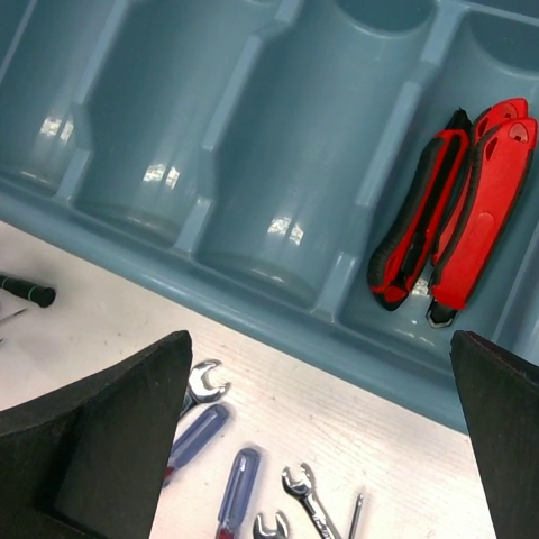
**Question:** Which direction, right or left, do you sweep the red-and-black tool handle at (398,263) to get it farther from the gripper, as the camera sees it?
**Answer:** right

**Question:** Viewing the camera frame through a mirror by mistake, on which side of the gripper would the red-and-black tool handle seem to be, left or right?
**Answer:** left

